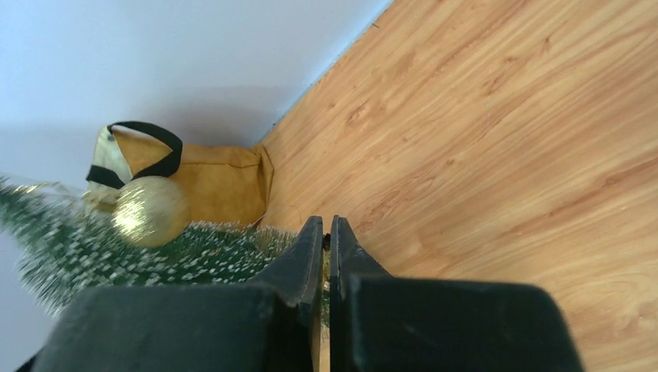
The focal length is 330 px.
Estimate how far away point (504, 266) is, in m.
0.342
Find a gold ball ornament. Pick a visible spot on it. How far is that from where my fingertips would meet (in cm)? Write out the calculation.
Where the fingertips would meet: pixel (312, 224), depth ≈ 14.9 cm
Gold ball ornament: pixel (151, 208), depth ≈ 17.0 cm
Forward = object depth - fingertip depth = 17.0 - 14.9 = 2.1 cm
Right of the fingertips ≈ -8.3 cm
Down from the fingertips ≈ -0.5 cm
Straight-line distance = √(forward² + right² + down²) = √(2.1² + (-8.3)² + (-0.5)²) = 8.6 cm
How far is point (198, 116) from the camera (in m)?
0.729
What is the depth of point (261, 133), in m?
0.799
